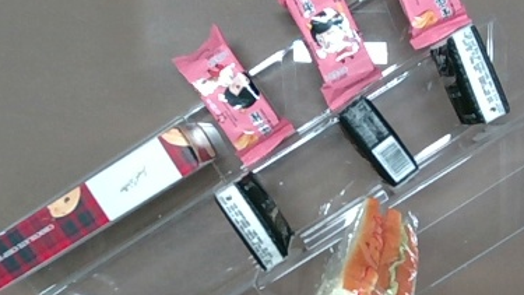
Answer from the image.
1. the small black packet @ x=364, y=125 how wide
2.9 cm
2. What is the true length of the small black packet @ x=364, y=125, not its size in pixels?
7.5 cm
